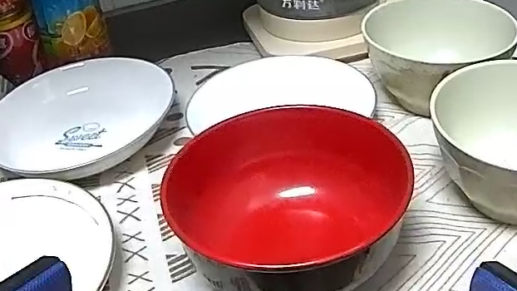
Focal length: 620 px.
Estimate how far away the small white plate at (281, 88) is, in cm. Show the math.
Physical size ≈ 17.9 cm
Opposite edges: (187, 100), (370, 82)
Apparent size = sqrt((370 - 187)^2 + (100 - 82)^2) = 184 px
Distance from the camera = focal length * physical size / apparent size = 620 * 17.9 / 184 = 60.3 cm
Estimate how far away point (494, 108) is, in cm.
51.3
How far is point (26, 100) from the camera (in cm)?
64.2
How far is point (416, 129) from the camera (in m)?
0.57
